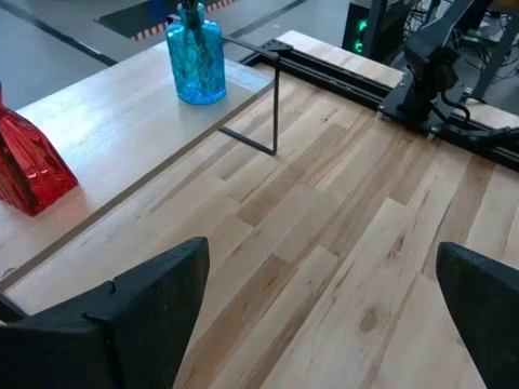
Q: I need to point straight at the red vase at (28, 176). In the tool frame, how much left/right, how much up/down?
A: 24.3 cm left; 3.0 cm down
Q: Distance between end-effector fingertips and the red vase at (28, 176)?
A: About 31.0 cm
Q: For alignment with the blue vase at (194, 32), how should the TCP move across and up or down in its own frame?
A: 12.6 cm left; 9.5 cm up
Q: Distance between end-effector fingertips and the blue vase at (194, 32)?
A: About 36.8 cm
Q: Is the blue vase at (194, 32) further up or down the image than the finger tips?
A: Up
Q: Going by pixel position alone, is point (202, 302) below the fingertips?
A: Yes
